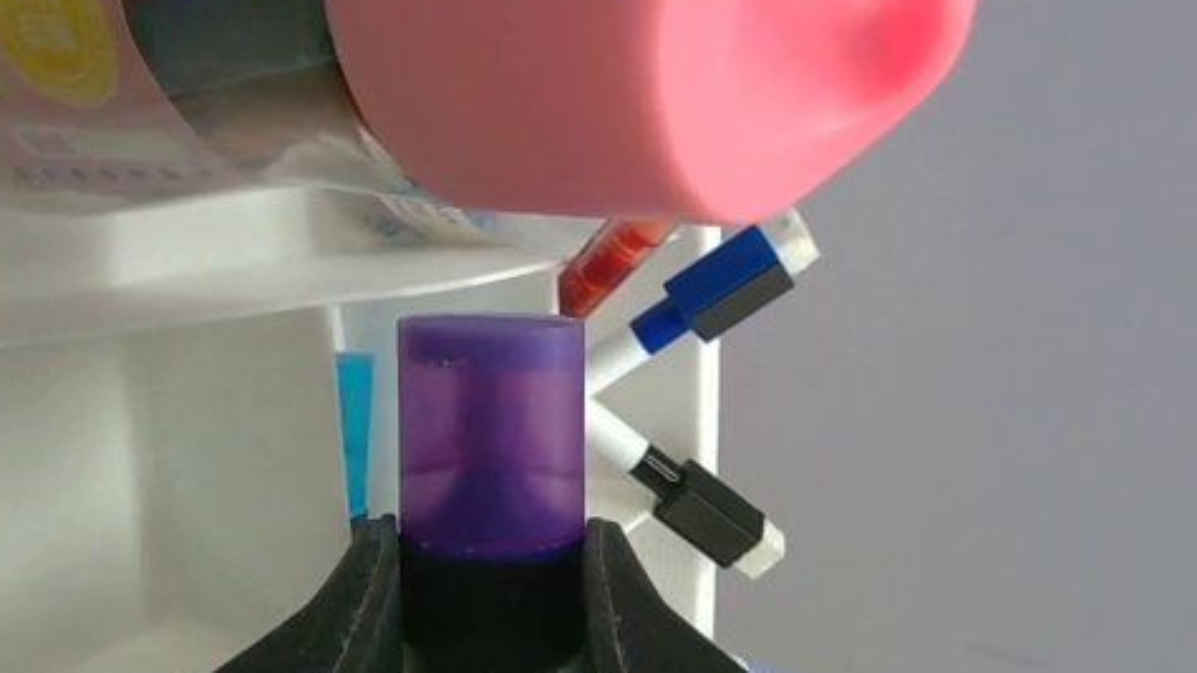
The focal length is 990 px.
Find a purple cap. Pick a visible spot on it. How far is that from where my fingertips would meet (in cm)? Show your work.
Where the fingertips would meet: at (500, 544), depth ≈ 14.9 cm
Purple cap: at (492, 384), depth ≈ 12.3 cm
Ahead = object depth − fingertip depth = 12.3 − 14.9 = -2.6 cm
Right of the fingertips ≈ 0.0 cm
Down from the fingertips ≈ -2.3 cm
Straight-line distance = √(ahead² + right² + down²) = √((-2.6)² + 0.0² + (-2.3)²) = 3.5 cm
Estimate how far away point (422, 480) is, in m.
0.13
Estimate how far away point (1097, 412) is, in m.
0.32
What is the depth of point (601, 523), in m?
0.14
